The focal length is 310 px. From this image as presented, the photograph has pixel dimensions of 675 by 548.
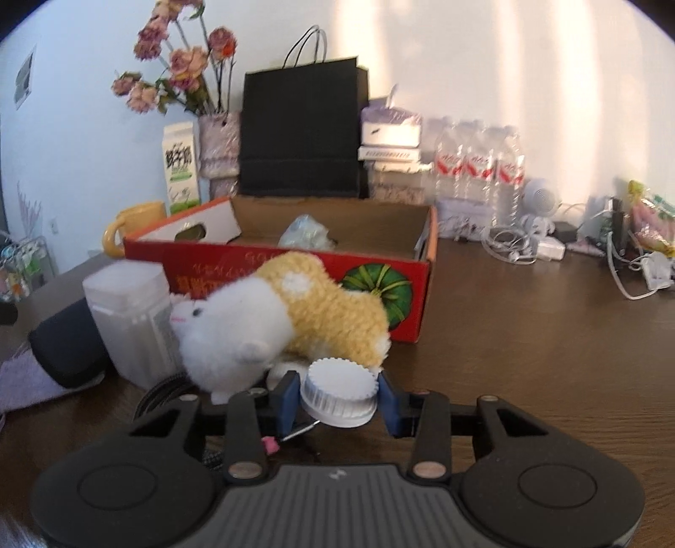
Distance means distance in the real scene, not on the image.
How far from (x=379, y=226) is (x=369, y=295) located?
25.7 cm

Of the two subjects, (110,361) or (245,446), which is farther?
(110,361)

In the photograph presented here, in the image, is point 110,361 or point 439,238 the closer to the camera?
point 110,361

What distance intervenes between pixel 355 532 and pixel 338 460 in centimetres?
12.8

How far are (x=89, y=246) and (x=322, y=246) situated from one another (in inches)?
51.79

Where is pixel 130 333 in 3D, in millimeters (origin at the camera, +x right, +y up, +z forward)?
(-131, -18, 165)

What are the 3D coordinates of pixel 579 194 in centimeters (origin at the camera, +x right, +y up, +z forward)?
(54.1, 24.8, 52.0)

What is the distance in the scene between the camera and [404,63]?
510 mm

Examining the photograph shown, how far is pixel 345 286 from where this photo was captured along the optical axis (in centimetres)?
24.2

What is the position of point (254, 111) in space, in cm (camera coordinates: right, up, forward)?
(-17.5, 39.9, 54.3)

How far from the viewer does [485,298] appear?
32.8 cm

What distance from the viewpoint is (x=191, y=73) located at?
1.467 feet

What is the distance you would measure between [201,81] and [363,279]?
23.33 inches

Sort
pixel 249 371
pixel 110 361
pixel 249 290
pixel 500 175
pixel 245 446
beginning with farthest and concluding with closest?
pixel 500 175
pixel 110 361
pixel 249 290
pixel 249 371
pixel 245 446

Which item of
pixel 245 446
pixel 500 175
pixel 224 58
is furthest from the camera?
pixel 500 175

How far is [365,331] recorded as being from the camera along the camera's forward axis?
195 millimetres

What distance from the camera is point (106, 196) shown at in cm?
90.1

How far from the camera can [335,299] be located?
19.8cm

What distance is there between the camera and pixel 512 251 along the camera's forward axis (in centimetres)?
45.5

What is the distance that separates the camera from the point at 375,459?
0.522 ft

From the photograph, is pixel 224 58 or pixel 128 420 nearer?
pixel 128 420

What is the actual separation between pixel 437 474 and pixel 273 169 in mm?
637

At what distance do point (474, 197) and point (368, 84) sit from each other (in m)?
0.320
